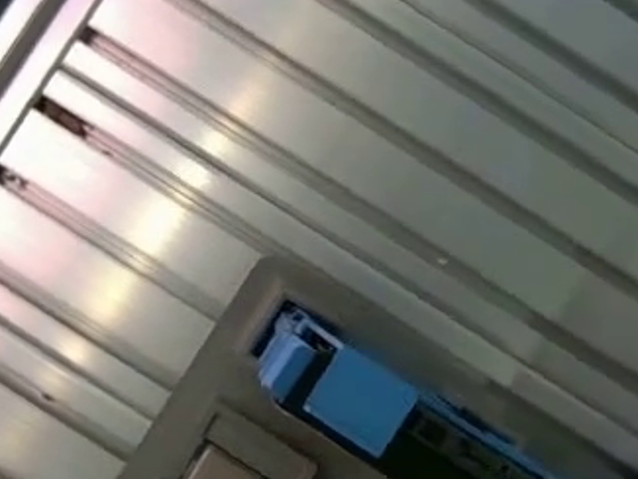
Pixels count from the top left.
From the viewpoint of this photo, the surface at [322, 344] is 23.0 centimetres away.
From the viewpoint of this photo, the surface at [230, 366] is 36.6 centimetres away.
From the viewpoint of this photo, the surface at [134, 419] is 37.2 centimetres away.
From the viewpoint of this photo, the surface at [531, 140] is 39.1 centimetres away.
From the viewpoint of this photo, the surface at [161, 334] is 37.4 centimetres away.
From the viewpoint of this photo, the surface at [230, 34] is 38.6 centimetres away.
